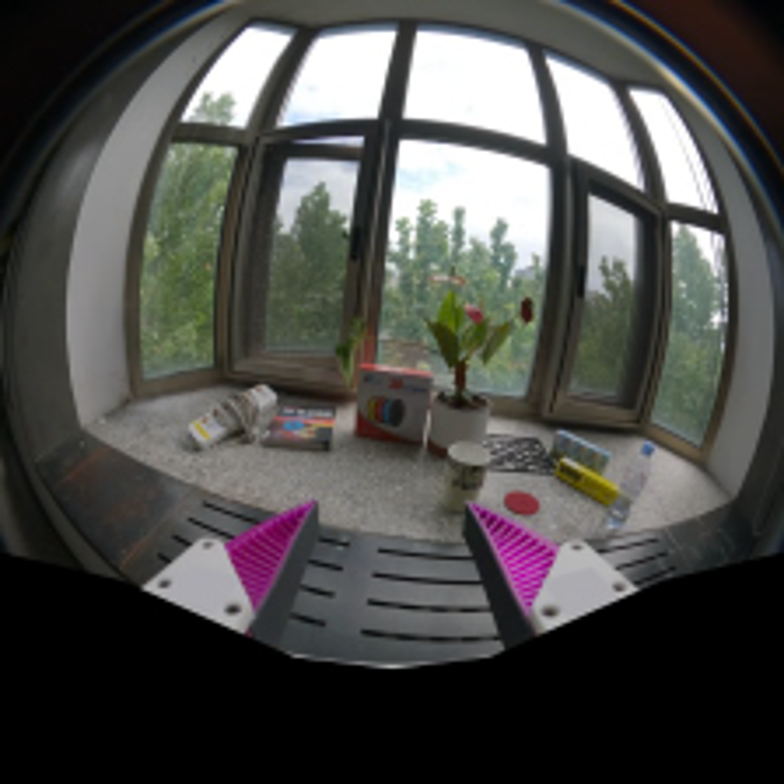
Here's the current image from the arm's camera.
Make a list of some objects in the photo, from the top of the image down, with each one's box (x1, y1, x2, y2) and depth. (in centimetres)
potted plant: [424, 290, 532, 455], 87.3 cm
potted plant: [336, 318, 368, 388], 79.4 cm
red and white box: [357, 364, 434, 444], 87.3 cm
white power strip: [189, 385, 276, 448], 73.9 cm
book: [262, 406, 336, 452], 87.2 cm
light blue box: [550, 430, 612, 476], 74.7 cm
black wire rack: [483, 434, 556, 476], 88.3 cm
clear plastic bottle: [606, 441, 654, 532], 48.4 cm
white paper cup: [441, 441, 490, 511], 56.4 cm
yellow box: [556, 458, 620, 504], 71.3 cm
red round coaster: [504, 490, 539, 514], 64.1 cm
white power strip: [532, 539, 637, 634], 6.8 cm
white power strip: [144, 539, 256, 634], 6.7 cm

